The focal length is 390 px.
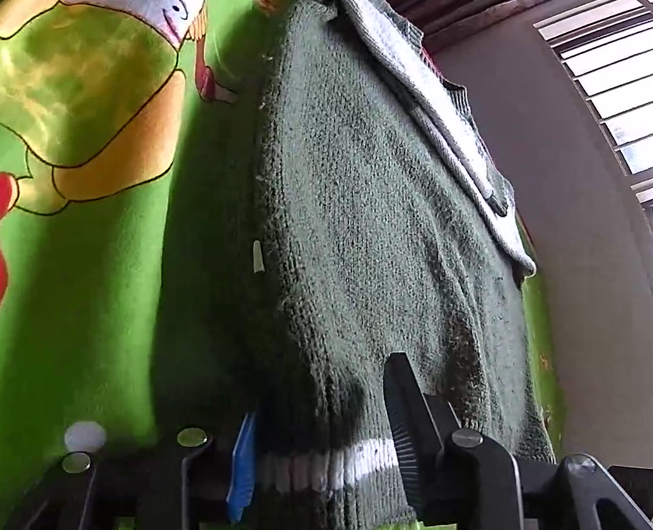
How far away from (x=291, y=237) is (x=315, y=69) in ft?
0.406

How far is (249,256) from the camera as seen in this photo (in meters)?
0.109

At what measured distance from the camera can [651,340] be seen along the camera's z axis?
0.558m

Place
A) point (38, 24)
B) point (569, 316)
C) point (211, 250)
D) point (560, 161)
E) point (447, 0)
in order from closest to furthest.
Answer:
point (38, 24), point (211, 250), point (569, 316), point (560, 161), point (447, 0)

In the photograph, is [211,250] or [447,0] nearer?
[211,250]

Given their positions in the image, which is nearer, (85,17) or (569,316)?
(85,17)

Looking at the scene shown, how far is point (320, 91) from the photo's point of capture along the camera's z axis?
194 mm

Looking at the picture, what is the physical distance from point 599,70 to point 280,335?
133.7 cm

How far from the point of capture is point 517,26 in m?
1.114

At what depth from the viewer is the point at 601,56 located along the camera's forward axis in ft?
3.144

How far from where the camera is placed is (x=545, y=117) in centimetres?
91.6

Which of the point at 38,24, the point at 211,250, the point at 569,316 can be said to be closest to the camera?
the point at 38,24

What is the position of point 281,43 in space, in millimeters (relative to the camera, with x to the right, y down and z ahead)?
(-21, -102, 158)

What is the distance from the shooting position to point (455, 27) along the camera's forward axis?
120.2 centimetres

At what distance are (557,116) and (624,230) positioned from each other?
15.91 inches

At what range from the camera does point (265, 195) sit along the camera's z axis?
11.6cm

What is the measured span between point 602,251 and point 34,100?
0.919m

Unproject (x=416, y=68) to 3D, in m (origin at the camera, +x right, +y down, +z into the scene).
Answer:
(0.078, -0.171, 0.304)

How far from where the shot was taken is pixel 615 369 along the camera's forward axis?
0.595 meters

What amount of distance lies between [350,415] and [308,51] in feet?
0.585

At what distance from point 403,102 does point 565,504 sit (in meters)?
0.280

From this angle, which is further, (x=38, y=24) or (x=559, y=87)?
(x=559, y=87)

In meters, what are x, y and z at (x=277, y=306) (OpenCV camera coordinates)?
(-0.013, 0.011, 0.103)
